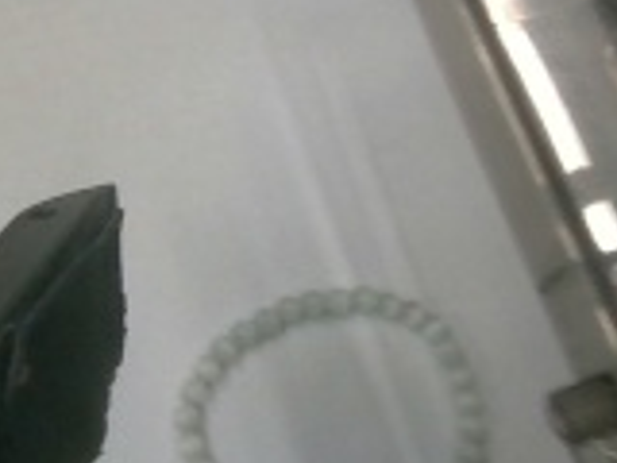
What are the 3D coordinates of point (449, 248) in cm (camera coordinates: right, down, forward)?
(3.3, 0.4, 20.0)

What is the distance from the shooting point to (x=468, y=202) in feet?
0.670

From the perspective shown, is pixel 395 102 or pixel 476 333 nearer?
pixel 476 333

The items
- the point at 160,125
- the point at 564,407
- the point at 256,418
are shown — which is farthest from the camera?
the point at 160,125

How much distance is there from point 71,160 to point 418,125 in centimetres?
8.6

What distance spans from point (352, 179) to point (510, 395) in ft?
0.204

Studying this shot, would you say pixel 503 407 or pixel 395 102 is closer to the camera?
pixel 503 407

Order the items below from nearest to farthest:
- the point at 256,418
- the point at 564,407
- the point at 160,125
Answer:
the point at 564,407
the point at 256,418
the point at 160,125

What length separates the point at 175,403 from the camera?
0.185 meters

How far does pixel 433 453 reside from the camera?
18.3cm

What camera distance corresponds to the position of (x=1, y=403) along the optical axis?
0.069 meters

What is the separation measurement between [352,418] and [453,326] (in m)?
0.031

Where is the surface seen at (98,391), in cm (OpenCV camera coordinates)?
(-2.2, 1.7, 8.8)

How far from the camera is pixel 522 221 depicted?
20.3 centimetres

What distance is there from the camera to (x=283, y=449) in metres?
0.182

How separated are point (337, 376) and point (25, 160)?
9.2 centimetres

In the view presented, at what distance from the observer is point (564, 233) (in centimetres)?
13.8

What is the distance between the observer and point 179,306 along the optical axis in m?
0.192

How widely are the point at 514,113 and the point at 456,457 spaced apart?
8.0 cm

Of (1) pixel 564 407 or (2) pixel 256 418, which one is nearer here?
(1) pixel 564 407

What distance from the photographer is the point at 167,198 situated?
20.1 centimetres

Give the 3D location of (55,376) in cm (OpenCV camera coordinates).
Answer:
(-2.3, 1.3, 7.8)

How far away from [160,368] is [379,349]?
49 millimetres
